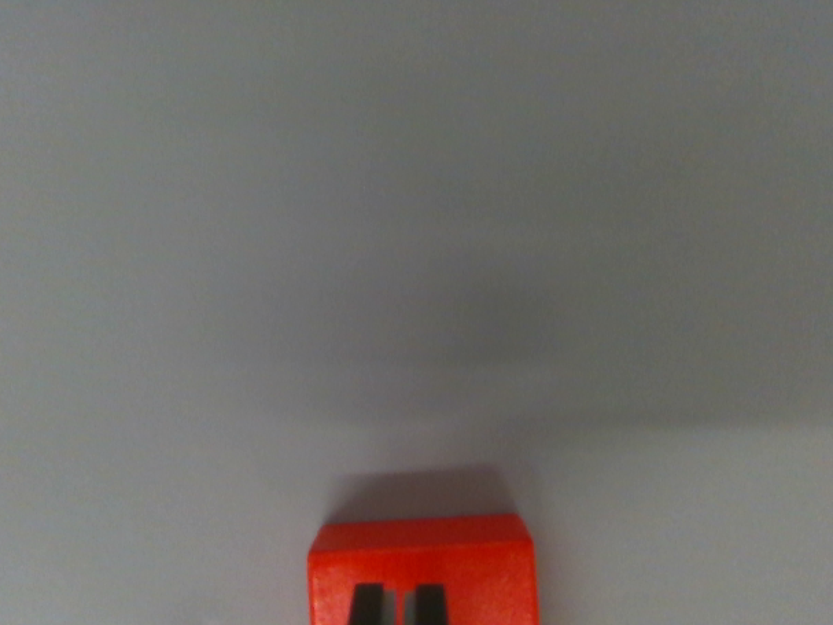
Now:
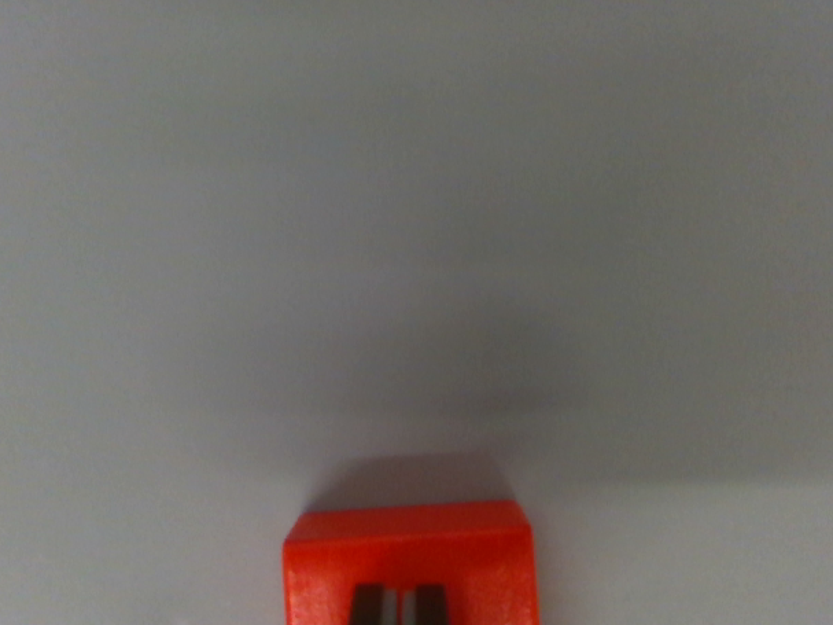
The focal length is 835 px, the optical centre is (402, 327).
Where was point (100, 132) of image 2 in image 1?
[142, 177]
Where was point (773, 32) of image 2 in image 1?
[756, 86]
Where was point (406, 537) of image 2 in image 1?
[419, 549]
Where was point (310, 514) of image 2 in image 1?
[331, 525]
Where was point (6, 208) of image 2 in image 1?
[56, 246]
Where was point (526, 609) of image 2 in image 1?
[527, 614]
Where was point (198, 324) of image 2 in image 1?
[229, 352]
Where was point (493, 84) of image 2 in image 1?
[499, 134]
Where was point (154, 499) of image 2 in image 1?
[189, 510]
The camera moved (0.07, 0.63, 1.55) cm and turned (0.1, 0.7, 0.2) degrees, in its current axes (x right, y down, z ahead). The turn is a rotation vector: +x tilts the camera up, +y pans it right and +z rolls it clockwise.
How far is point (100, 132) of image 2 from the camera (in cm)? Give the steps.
Same point in image 1: (142, 177)
Lens distortion: small
With the camera's turn undone = (142, 177) rotated by (-0.1, -0.7, -0.2) degrees = (130, 179)
Shift in y = 179 - 132 = 47 px
Pixels from centre = 179 - 327 = -148 px
Depth = (focal length · move down - pixels from centre · move ahead) / shift = (835 · 0.63 - (-148) · 1.55) / 47 = (526.05 - (-229.4)) / 47 = 755.45 / 47 = 16.1 cm
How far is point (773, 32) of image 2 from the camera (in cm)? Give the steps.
Same point in image 1: (756, 86)
Lens distortion: small
With the camera's turn undone = (756, 86) rotated by (-0.1, -0.7, -0.2) degrees = (743, 88)
Shift in y = 88 - 32 = 56 px
Pixels from centre = 88 - 327 = -239 px
Depth = (focal length · move down - pixels from centre · move ahead) / shift = (835 · 0.63 - (-239) · 1.55) / 56 = (526.05 - (-370.45)) / 56 = 896.5 / 56 = 16.0 cm
